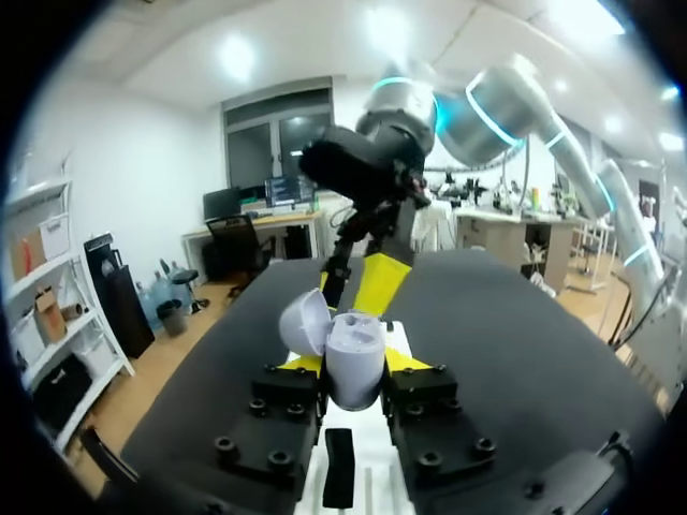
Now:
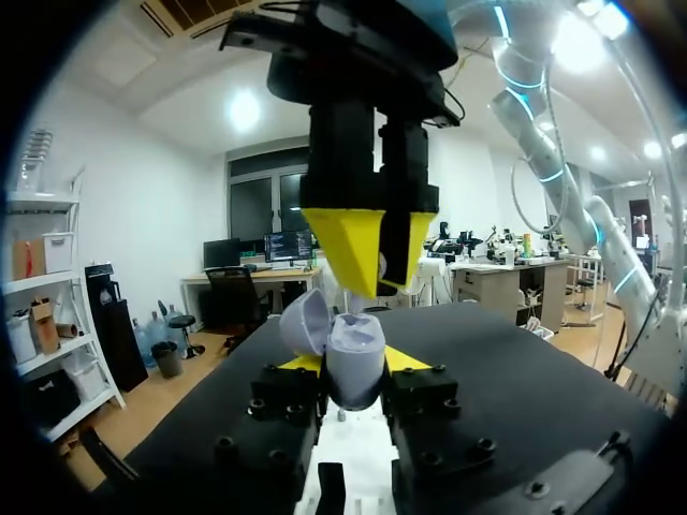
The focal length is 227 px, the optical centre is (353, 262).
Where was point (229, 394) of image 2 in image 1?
[229, 349]
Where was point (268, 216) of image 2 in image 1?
[268, 161]
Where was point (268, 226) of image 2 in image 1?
[269, 171]
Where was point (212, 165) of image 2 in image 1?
[207, 117]
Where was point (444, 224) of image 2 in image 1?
[450, 171]
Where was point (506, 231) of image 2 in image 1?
[513, 182]
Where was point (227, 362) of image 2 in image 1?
[227, 314]
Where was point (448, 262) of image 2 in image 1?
[453, 207]
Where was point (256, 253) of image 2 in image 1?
[256, 199]
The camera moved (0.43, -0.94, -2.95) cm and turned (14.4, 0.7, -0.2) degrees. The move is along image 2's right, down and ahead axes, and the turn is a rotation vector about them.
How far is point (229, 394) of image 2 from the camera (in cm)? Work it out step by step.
In image 1: (229, 349)
Lens distortion: too large to triangulate
Estimated depth ≈ 27.6 cm
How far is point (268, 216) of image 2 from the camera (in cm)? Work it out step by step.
In image 1: (268, 161)
Lens distortion: too large to triangulate
Estimated depth ≈ 304.7 cm
